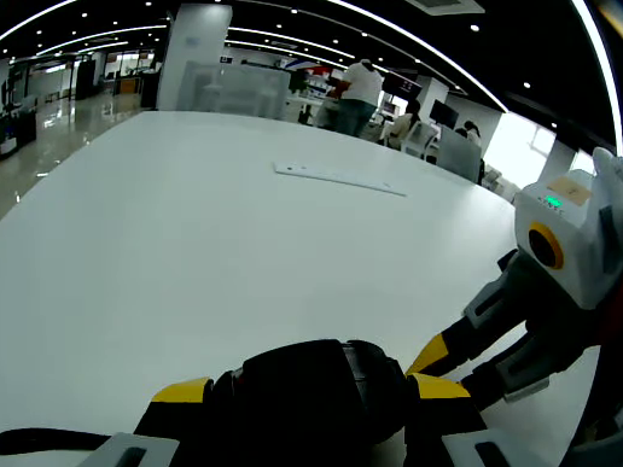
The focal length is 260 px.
Q: Guess how far the tape measure seen at x=298, y=413 is from the lens. In meters, please.
A: 0.07
Q: Can you tell how far point x=408, y=70 is from the camera, in meters?
A: 5.73
Q: depth of point x=339, y=88
In meters, please.
A: 2.59
Q: How far does point x=217, y=358 lie from the point of view of this shot, in meters?
A: 0.15
Q: How far is point x=184, y=396 from me, looking through this camera, in meters?
A: 0.07
Q: Of the two, point x=415, y=297 and point x=310, y=109, which one is farther back?
A: point x=310, y=109
Q: What is the distance between the camera and point x=459, y=63, in meters?
A: 3.76
